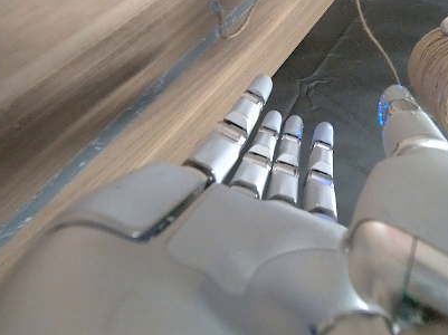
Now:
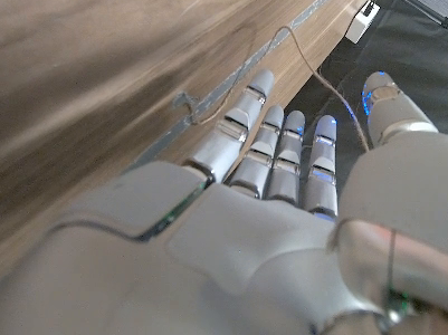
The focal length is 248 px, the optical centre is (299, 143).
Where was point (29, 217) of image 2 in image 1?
[117, 84]
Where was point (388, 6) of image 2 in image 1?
out of view
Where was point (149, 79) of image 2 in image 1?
out of view
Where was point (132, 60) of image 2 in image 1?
out of view
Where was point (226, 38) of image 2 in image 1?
out of view
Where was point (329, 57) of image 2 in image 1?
out of view
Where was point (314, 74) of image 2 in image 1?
[327, 11]
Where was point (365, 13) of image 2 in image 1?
out of view
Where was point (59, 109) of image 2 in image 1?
out of view
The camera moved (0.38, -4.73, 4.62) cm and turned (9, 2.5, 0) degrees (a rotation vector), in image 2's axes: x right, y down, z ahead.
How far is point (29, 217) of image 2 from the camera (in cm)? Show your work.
In image 1: (117, 84)
Lens distortion: small, but non-square pixels can throw off triangulation
Depth ≈ 13.2 cm
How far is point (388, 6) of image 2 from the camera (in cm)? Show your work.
In image 1: out of view, so can't triangulate
Depth ≈ 92.5 cm
